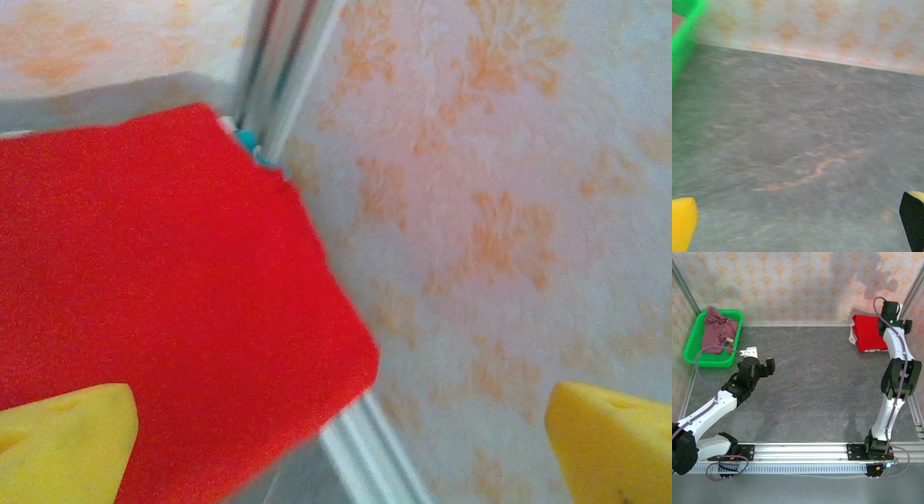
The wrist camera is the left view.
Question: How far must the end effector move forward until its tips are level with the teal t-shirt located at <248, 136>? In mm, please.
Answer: The approach depth from the fingertips to the teal t-shirt located at <248, 136> is about 236 mm.

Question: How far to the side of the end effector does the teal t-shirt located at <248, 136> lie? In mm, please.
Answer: The lateral shift required before the jaws line up with the teal t-shirt located at <248, 136> is 68 mm left.

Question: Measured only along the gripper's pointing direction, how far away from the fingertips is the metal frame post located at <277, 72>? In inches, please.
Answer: The approach-axis offset between the TCP and the metal frame post located at <277, 72> is 10.1 in.

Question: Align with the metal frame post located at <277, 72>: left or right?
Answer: Relative to the end effector, the metal frame post located at <277, 72> falls on the left.

